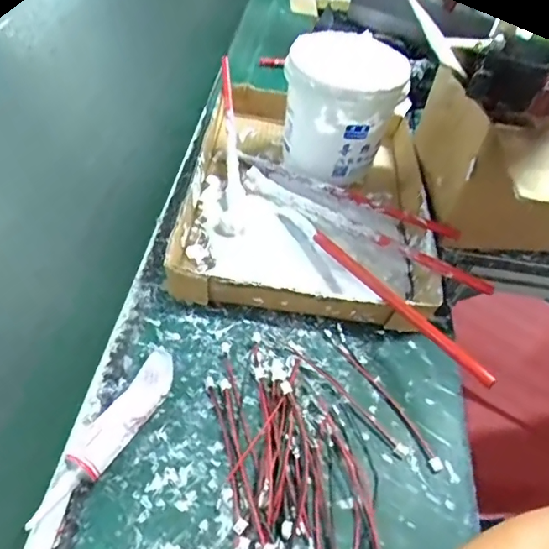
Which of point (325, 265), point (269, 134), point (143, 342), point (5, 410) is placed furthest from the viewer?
point (5, 410)

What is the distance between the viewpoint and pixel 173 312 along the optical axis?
1.415 feet

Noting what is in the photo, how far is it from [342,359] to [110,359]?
0.611ft

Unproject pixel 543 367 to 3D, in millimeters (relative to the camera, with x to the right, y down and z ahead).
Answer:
(538, 186, 1006)

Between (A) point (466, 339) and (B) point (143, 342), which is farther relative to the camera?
(A) point (466, 339)

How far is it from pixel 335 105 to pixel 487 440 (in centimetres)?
66.2

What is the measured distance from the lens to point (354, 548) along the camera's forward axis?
32.2cm

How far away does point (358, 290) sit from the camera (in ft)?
1.448

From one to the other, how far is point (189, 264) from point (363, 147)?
229 mm

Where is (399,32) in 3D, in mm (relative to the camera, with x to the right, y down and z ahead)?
(190, -367, 764)

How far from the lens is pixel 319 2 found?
0.805 metres

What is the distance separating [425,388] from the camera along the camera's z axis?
16.08 inches

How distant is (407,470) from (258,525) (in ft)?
0.379

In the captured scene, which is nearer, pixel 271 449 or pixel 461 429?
pixel 271 449

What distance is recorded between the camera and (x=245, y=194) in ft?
1.726

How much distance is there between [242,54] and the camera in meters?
0.762

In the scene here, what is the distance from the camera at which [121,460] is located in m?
0.343

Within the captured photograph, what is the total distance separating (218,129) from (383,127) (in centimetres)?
19.0

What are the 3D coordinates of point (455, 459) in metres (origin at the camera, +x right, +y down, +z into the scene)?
(0.133, 0.136, 0.370)

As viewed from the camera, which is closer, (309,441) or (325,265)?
(309,441)

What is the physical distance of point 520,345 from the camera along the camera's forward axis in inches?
38.64

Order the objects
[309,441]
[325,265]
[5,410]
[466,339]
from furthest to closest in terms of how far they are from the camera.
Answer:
[466,339] → [5,410] → [325,265] → [309,441]

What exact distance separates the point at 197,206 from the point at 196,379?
199 mm
